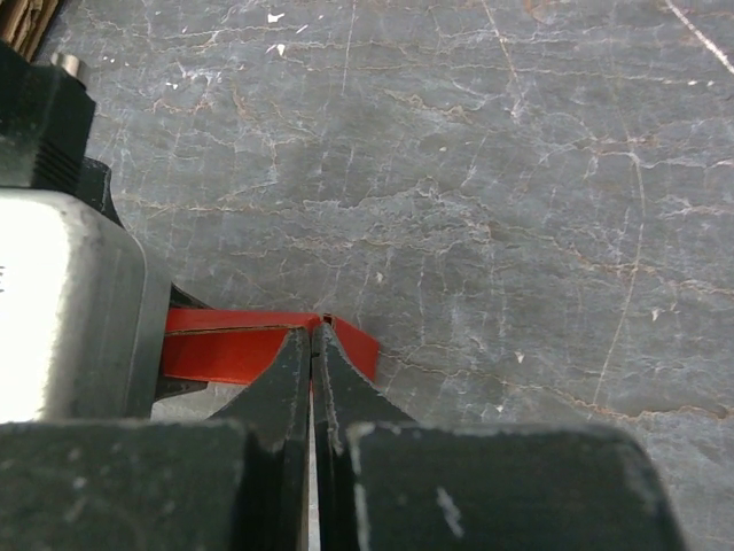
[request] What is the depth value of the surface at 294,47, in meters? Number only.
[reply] 0.295
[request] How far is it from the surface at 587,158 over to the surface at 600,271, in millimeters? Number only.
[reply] 55
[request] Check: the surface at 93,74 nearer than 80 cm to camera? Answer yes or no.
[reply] Yes.
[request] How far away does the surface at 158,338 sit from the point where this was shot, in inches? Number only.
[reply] 2.6
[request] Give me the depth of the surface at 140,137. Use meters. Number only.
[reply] 0.299
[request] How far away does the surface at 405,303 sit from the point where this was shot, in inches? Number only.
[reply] 9.4
